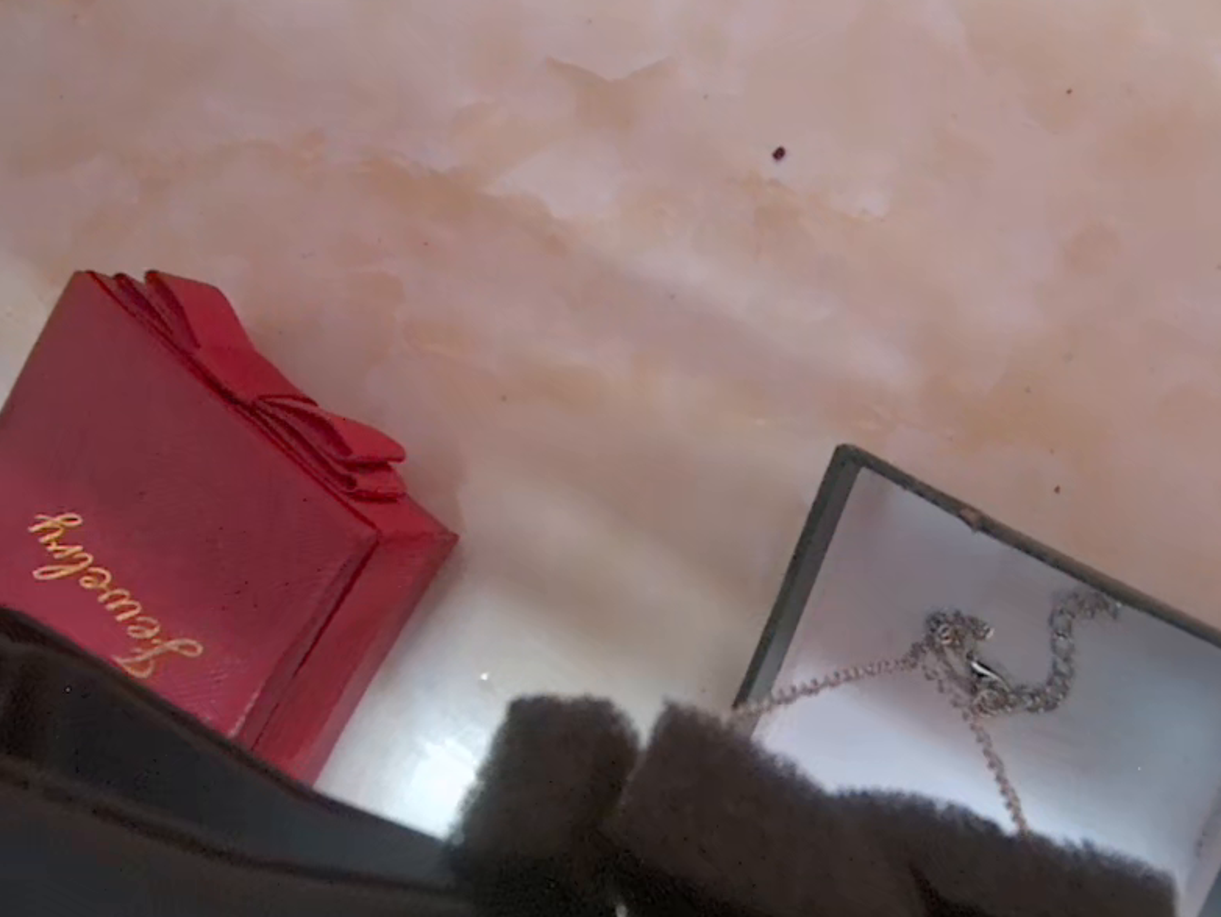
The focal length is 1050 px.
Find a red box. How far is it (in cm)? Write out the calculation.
Location: (178, 513)
Edge pixels: (1, 411), (403, 623)
Apparent size = √((403 − 1)² + (623 − 411)²) = 454 px
True size ≈ 8.7 cm
Distance = focal length × true size / apparent size = 1050 × 8.7 / 454 = 20.1 cm
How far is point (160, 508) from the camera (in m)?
0.192
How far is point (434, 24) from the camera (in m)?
0.223
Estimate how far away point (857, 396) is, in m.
0.195
